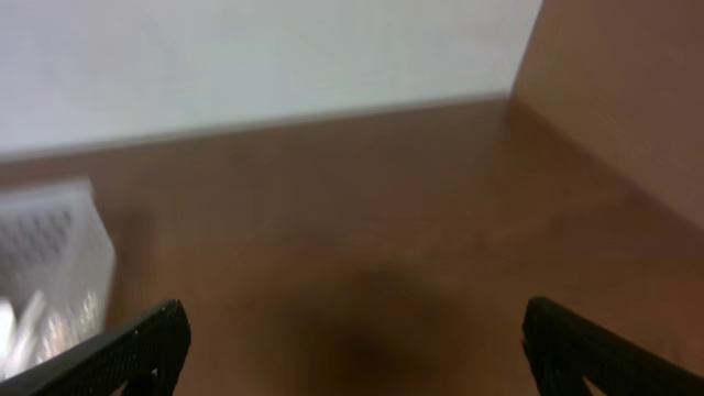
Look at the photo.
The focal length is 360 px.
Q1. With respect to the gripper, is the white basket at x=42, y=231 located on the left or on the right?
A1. left

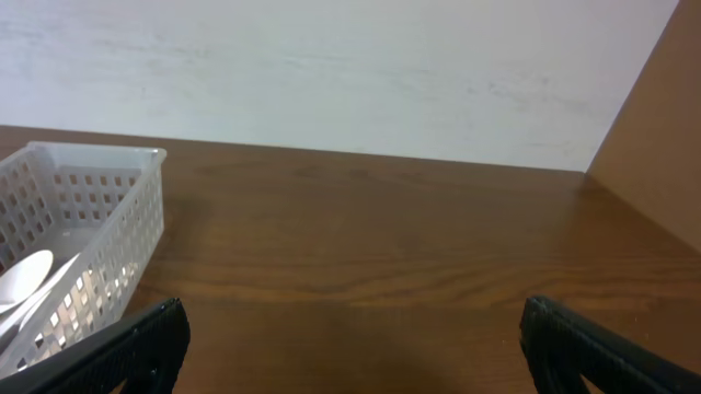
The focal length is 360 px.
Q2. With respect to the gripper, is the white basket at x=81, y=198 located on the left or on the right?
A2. left

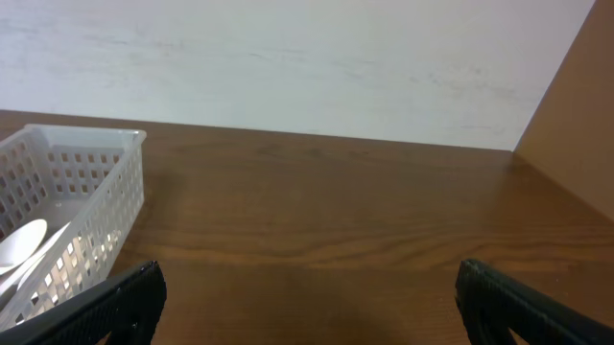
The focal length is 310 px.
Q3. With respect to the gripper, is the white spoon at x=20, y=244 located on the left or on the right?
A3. left

